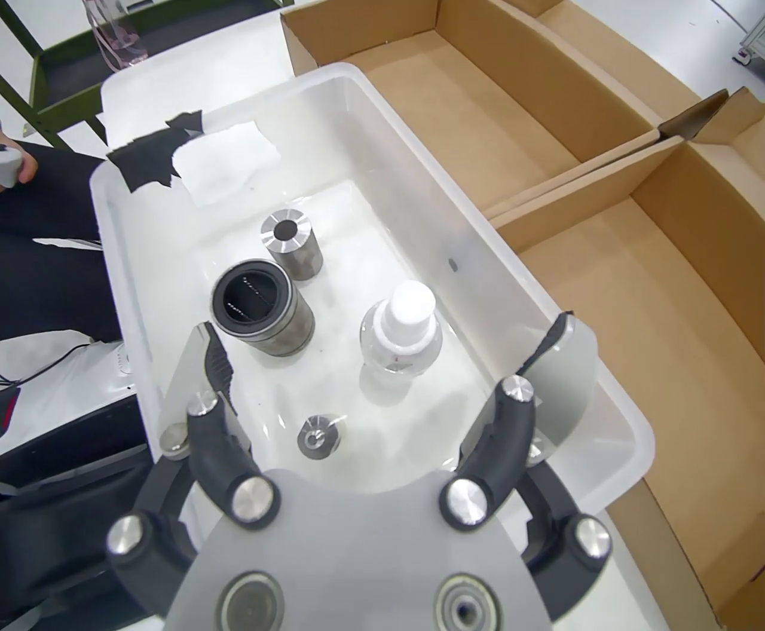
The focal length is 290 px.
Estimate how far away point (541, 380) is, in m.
0.08
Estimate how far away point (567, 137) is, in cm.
27.8
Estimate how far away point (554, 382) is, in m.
0.08
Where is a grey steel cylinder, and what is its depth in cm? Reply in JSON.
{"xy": [288, 235], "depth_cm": 20.8}
